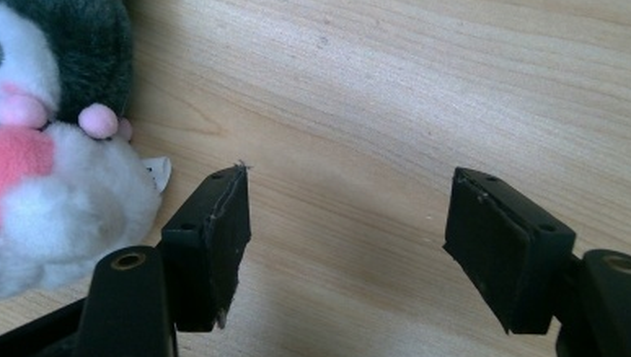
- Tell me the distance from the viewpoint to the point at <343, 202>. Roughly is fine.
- 13 cm
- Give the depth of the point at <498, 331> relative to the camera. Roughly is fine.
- 13 cm
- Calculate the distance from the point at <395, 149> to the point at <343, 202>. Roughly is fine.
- 3 cm
